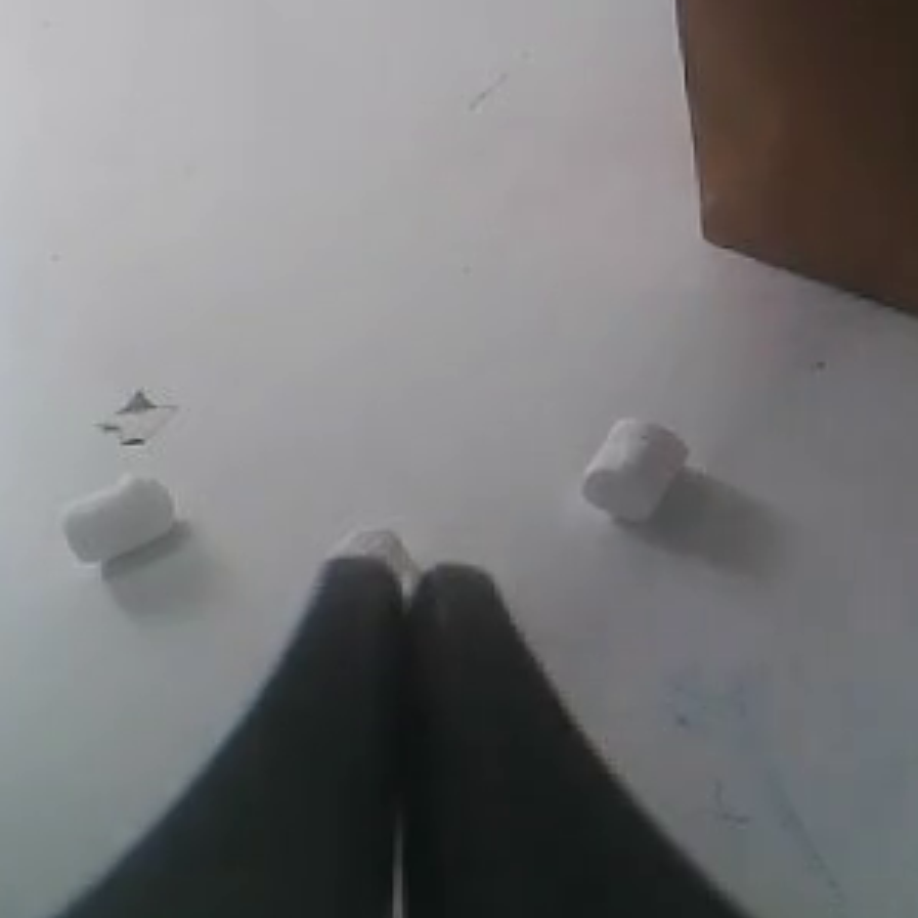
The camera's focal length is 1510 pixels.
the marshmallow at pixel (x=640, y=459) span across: 2.2cm
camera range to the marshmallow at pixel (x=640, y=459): 44.2cm
